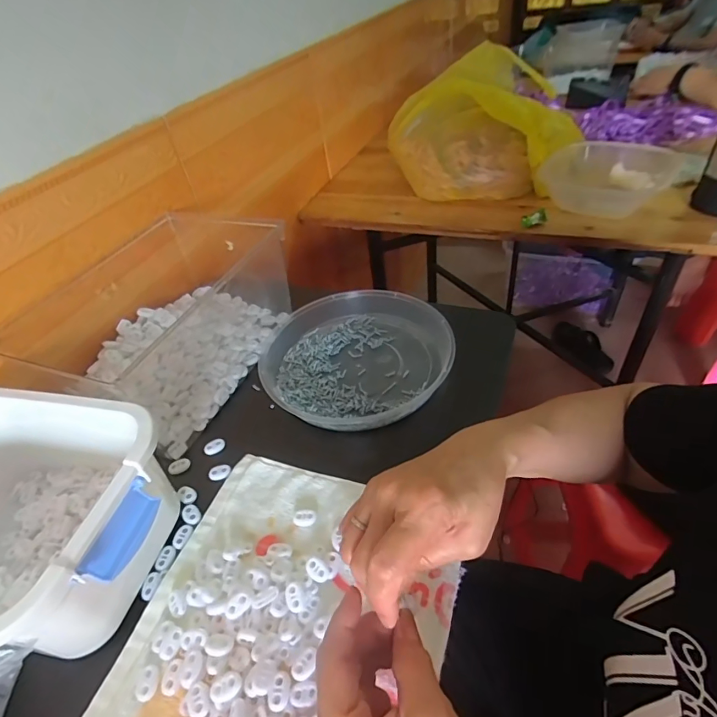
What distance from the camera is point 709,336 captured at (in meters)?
1.512

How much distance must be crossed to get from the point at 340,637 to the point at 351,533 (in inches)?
2.19

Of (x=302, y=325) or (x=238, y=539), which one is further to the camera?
(x=302, y=325)

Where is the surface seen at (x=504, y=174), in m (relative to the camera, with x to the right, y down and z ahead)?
(0.284, -0.359, 0.851)

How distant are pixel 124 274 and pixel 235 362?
0.192m

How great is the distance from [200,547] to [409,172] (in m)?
0.825

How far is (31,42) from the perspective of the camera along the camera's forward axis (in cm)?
58.9

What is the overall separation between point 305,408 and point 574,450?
282 millimetres

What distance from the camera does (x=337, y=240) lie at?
3.757ft

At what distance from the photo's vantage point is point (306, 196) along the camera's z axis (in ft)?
3.418

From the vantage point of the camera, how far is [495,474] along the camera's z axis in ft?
0.913

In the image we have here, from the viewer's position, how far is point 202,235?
2.158 ft

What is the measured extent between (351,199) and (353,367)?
0.575 m

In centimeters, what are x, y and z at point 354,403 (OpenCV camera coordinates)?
(-0.4, 5.2, 51.2)

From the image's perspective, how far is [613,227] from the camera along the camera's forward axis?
0.772 m

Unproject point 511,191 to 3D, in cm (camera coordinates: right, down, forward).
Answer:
(30.6, -33.5, 87.7)

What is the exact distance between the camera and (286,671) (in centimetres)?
32.1

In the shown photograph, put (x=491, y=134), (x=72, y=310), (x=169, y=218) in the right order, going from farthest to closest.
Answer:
(x=491, y=134)
(x=169, y=218)
(x=72, y=310)

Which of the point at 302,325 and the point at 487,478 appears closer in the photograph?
the point at 487,478

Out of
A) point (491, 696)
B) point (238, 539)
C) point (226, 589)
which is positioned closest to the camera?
point (226, 589)

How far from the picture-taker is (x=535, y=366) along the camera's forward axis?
1705mm

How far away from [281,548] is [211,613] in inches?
2.83
